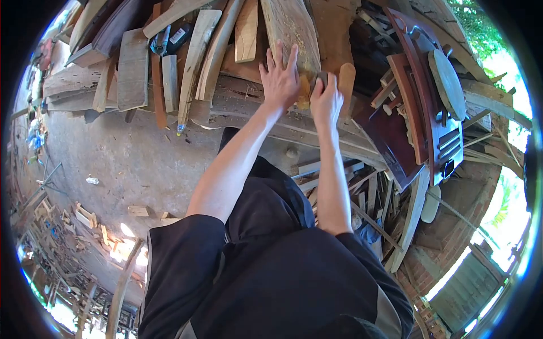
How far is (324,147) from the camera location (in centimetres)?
39.1

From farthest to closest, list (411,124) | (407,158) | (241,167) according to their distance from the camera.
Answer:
1. (407,158)
2. (411,124)
3. (241,167)

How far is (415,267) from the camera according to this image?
1.695 metres

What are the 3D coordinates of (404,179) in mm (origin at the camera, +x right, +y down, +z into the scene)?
(576, 25, 599)

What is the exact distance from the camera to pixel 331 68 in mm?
475

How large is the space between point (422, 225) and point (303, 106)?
252.7 cm

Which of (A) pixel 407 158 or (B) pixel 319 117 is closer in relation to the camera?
(B) pixel 319 117

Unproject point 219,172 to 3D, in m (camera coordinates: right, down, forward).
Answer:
(-0.093, -0.002, 0.296)

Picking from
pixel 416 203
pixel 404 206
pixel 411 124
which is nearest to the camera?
pixel 411 124

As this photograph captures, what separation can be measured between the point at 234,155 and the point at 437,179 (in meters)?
0.693

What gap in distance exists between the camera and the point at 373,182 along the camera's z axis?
1534 mm

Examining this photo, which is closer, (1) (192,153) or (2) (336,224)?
(2) (336,224)

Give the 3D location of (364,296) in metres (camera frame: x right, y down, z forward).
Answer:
(0.132, 0.176, 0.175)

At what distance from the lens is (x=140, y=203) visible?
1424 mm

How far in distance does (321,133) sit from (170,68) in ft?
1.486

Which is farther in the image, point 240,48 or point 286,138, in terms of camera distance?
point 286,138

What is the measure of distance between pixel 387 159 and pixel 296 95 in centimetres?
47.2

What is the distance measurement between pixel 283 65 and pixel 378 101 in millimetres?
349

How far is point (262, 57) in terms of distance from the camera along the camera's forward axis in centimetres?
40.6

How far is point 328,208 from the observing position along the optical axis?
388 millimetres

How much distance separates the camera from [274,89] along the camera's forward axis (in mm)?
375

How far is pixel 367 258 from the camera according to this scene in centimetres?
26.2

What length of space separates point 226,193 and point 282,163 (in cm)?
129.3
